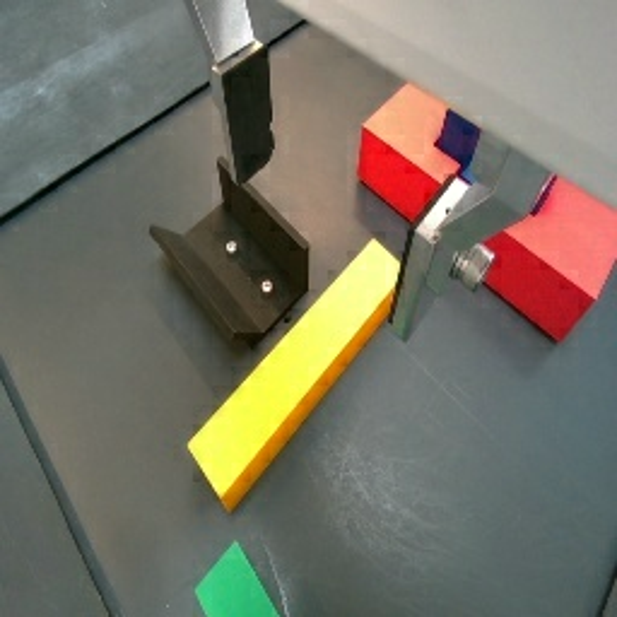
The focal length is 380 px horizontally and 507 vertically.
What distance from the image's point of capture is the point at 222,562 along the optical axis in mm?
217

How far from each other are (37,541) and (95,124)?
0.333 metres

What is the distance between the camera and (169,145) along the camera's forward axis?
44.3 centimetres

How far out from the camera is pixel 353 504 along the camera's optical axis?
27.4 cm

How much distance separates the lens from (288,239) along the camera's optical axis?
32.3 centimetres

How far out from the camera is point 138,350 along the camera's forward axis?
32.7cm

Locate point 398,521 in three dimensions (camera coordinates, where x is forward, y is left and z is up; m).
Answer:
(0.268, -0.070, -0.115)

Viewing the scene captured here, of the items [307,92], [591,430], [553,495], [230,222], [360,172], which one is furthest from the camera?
[307,92]

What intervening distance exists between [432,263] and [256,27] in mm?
506

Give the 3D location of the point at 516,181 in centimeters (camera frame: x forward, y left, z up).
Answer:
(8.4, -4.8, 2.1)

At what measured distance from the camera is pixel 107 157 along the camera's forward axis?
434mm

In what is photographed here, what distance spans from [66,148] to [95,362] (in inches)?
8.22

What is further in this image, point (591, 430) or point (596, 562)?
point (591, 430)

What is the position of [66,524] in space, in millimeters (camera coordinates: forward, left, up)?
(259, 164, -113)

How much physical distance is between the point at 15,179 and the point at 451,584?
0.490 m

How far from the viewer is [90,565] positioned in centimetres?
25.7

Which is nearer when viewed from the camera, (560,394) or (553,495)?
(553,495)

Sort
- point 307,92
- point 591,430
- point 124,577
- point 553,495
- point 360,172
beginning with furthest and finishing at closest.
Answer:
point 307,92 > point 360,172 > point 591,430 > point 553,495 > point 124,577

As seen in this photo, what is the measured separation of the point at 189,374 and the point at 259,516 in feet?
0.350

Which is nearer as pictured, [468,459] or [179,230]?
[468,459]

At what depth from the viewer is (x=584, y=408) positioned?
0.999 ft

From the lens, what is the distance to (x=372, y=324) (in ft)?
1.038

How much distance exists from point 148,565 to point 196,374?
0.110 metres
